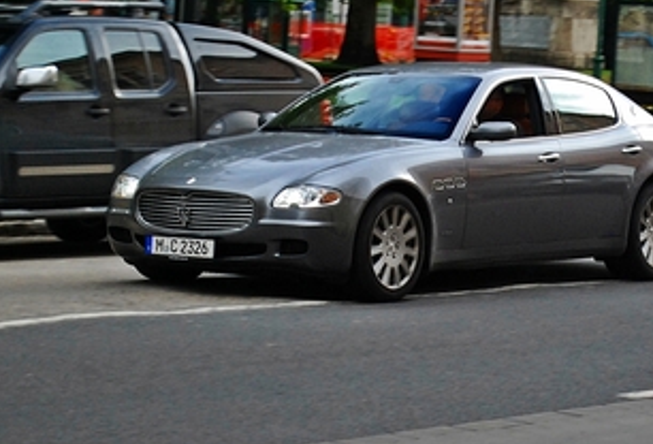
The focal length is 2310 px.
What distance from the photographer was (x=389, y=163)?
1396 centimetres

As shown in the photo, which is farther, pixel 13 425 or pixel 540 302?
pixel 540 302

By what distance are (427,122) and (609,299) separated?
1.69 meters

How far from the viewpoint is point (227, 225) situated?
1368cm

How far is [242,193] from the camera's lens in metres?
13.6

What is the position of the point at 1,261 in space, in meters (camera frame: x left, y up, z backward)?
(2.36, -0.29, -16.83)

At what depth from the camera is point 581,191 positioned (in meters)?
15.6

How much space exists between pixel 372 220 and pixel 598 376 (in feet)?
8.91

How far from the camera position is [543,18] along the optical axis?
6257cm

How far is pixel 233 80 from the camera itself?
1858 cm

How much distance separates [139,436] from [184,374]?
1652 millimetres

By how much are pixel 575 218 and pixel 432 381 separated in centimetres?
491

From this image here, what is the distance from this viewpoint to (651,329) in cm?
1349

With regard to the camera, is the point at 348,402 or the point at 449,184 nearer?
the point at 348,402

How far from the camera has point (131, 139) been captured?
17.6m

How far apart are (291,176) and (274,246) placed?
17.3 inches

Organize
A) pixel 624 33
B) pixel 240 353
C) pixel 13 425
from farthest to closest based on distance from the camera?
pixel 624 33 → pixel 240 353 → pixel 13 425

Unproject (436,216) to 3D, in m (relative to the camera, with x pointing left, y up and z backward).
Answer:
(-0.68, 0.03, -14.29)

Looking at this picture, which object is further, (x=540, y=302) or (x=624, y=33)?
(x=624, y=33)

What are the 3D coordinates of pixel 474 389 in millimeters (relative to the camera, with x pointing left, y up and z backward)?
(-687, -776, -10702)

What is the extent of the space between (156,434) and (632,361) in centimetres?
372

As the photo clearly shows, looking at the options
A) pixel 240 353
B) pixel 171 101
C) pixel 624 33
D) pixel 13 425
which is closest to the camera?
pixel 13 425

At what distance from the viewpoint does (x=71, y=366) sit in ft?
35.2
